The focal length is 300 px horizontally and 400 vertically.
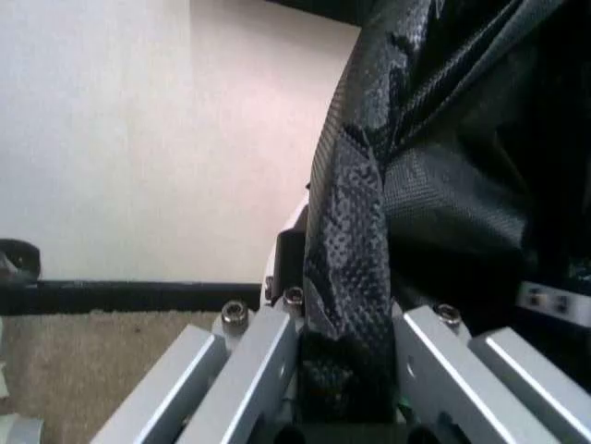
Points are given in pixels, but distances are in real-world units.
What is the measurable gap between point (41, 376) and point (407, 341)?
534 mm

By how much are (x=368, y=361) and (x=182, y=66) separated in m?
0.36

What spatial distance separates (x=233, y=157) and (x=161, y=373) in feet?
1.23

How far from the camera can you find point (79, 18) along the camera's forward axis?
0.32 metres

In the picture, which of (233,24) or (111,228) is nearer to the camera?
(233,24)

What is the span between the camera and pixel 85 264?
0.46 metres

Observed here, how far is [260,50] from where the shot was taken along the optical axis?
1.210 ft

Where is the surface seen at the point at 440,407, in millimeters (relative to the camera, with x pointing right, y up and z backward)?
(35, -33, -72)

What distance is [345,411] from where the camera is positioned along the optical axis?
0.281 feet

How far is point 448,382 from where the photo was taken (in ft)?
0.22

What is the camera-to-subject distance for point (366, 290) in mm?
88

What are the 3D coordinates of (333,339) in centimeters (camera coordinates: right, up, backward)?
(1.1, -2.5, -8.6)

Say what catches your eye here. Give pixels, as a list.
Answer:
- trash bin [443, 176]

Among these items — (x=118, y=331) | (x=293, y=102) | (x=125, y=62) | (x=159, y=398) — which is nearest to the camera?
(x=159, y=398)

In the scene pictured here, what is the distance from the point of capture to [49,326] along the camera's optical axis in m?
0.47

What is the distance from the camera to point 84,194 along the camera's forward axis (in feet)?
1.34

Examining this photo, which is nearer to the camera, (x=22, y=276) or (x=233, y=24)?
(x=233, y=24)

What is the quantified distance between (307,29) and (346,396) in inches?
14.08
